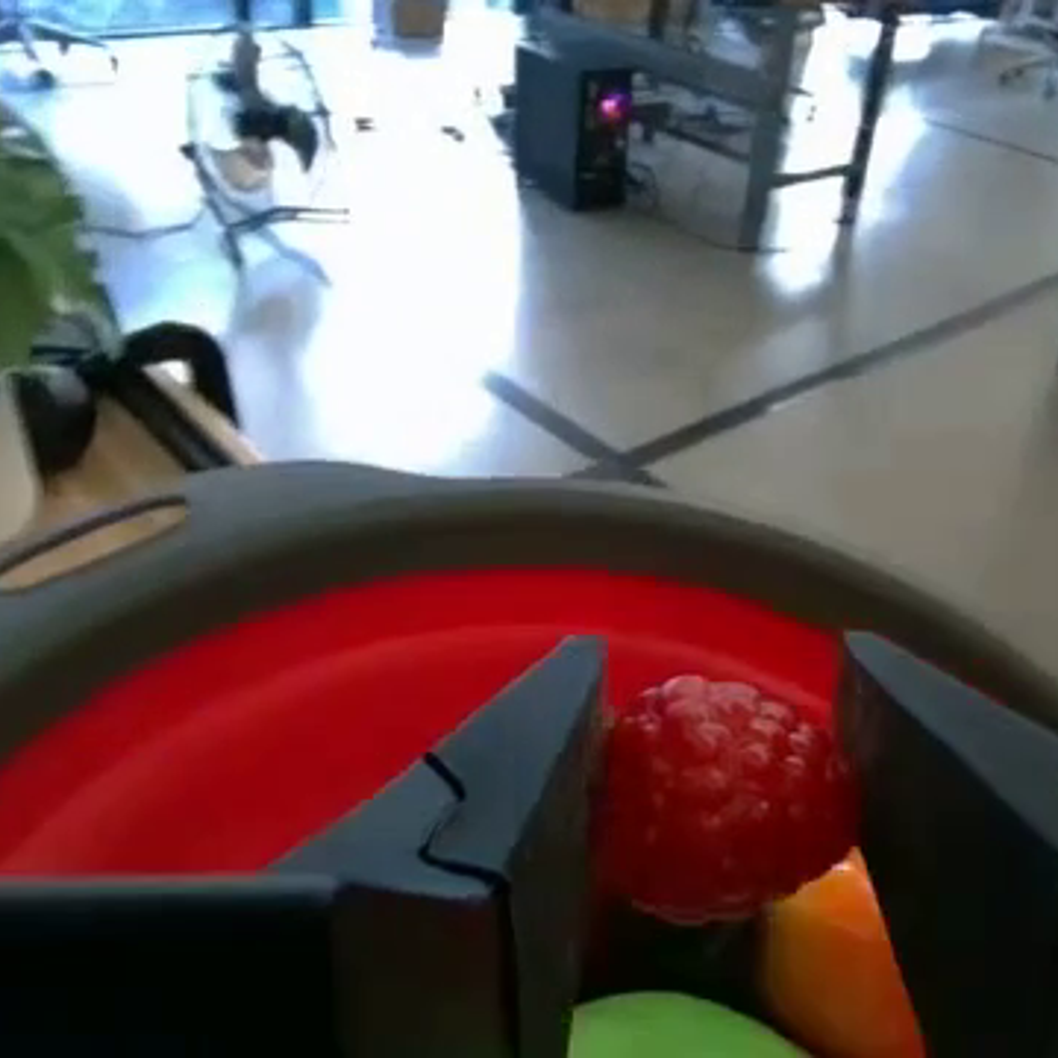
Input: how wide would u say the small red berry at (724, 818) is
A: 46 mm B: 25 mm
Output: B
